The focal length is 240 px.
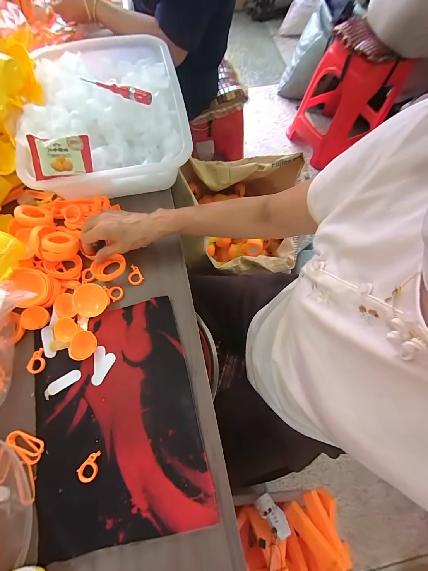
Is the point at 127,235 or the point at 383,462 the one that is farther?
the point at 127,235

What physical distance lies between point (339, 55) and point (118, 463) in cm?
178.1

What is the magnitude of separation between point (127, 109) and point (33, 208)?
24.6cm

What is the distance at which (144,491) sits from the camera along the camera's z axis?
0.988ft

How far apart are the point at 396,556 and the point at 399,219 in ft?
4.349

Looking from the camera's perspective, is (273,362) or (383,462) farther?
(273,362)

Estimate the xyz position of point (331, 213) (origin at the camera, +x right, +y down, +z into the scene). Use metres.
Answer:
(0.127, -0.077, 0.277)

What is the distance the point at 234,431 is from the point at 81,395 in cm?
32.0

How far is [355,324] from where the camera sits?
23.7 cm

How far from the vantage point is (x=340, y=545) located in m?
0.420

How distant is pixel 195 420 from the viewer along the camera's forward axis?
0.340 metres

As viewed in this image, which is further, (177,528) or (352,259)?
(177,528)

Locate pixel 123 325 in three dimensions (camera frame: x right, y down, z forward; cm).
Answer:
(-15.2, 6.7, 38.5)

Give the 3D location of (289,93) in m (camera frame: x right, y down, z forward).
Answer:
(0.503, -1.310, 1.764)

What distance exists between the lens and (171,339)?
1.249 feet

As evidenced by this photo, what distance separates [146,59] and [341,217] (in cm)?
55.7

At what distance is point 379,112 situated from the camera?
4.991 feet

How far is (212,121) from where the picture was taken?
3.199 feet

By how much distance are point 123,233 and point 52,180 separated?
146 millimetres

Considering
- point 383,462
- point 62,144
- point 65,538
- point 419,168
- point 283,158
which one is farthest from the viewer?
point 283,158

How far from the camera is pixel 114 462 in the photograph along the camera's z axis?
31.1 cm

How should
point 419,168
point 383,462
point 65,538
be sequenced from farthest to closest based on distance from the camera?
point 65,538 → point 383,462 → point 419,168

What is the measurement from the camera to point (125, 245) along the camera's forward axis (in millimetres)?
383
